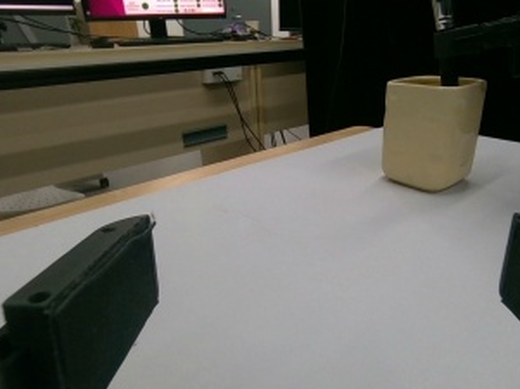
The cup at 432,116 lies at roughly 365 millimeters from the camera.
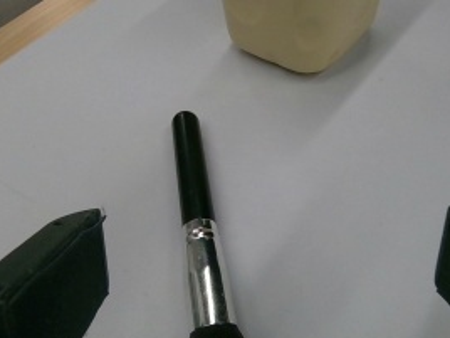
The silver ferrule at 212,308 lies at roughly 148 millimeters from the camera.
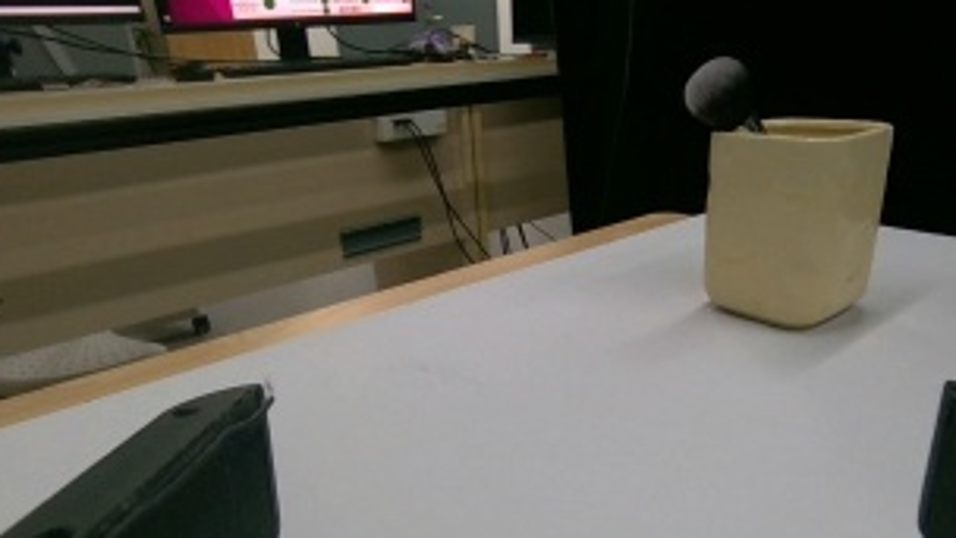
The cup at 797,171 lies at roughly 362 millimeters from the camera.
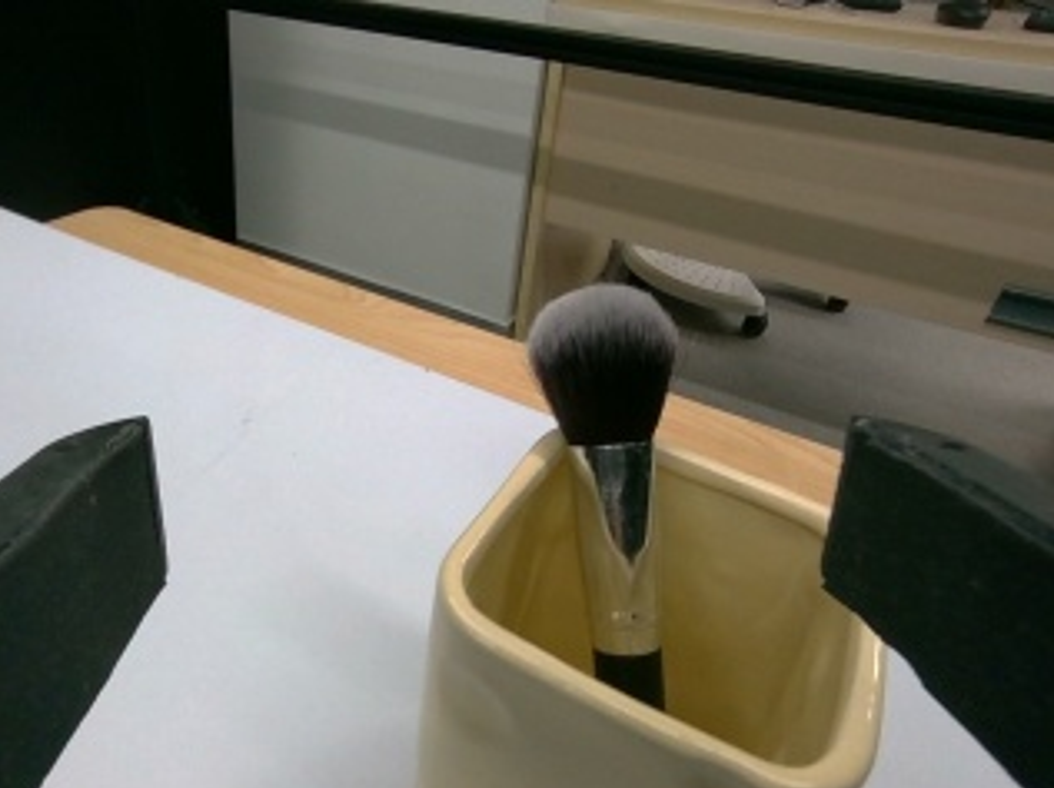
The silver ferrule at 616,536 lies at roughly 173 millimeters from the camera.
